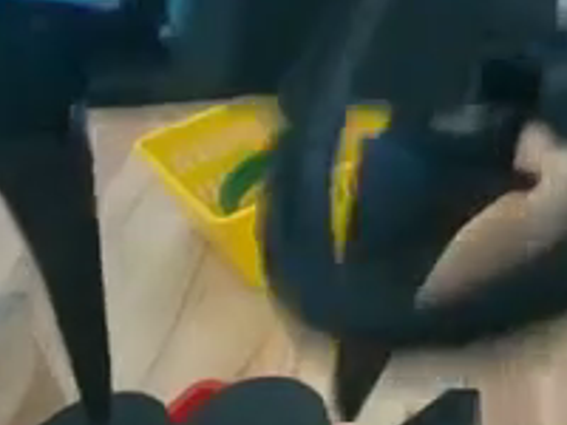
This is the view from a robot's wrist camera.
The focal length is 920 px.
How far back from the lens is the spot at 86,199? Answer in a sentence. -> The depth of the spot at 86,199 is 20.0 centimeters.
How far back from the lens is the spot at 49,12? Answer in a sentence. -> The depth of the spot at 49,12 is 19.1 centimeters.
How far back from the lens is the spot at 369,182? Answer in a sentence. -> The depth of the spot at 369,182 is 23.6 centimeters.
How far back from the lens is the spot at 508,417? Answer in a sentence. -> The depth of the spot at 508,417 is 38.7 centimeters.
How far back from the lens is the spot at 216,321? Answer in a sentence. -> The depth of the spot at 216,321 is 49.1 centimeters.
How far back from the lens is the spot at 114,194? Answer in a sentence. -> The depth of the spot at 114,194 is 62.0 centimeters.
